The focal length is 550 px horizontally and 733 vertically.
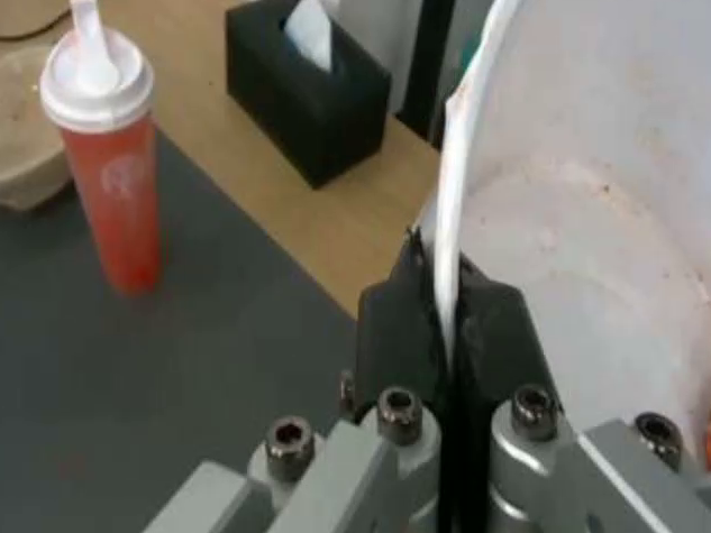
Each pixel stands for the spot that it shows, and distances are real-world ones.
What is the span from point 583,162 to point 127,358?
1.537ft

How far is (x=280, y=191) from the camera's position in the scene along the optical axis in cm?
70.1

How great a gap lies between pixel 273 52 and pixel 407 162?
0.693 ft

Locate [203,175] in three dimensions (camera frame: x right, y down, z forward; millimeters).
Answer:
(-189, -85, 693)

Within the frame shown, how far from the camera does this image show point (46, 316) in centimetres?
55.7

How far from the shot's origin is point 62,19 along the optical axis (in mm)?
830

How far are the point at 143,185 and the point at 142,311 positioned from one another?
0.112 metres

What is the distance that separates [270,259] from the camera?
63.4 cm

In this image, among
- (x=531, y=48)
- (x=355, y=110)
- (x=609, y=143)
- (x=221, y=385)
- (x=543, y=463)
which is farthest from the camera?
(x=355, y=110)

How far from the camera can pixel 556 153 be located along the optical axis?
20.4 centimetres

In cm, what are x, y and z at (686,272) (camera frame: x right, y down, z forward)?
(13.6, 0.2, 21.5)

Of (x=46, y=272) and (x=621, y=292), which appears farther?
(x=46, y=272)

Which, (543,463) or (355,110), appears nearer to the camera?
(543,463)

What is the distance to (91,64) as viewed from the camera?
45.7 centimetres

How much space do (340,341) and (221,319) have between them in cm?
12.6

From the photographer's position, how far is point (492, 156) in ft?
0.619

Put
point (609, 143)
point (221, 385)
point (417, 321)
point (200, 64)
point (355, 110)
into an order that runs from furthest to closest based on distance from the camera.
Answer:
point (200, 64)
point (355, 110)
point (221, 385)
point (609, 143)
point (417, 321)

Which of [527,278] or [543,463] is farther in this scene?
[527,278]

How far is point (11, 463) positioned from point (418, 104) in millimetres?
724

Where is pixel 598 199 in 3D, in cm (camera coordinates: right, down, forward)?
(9.6, -2.0, 21.1)

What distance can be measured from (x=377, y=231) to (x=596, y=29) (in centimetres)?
50.6

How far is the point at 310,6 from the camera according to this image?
28.71 inches

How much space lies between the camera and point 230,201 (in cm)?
67.9
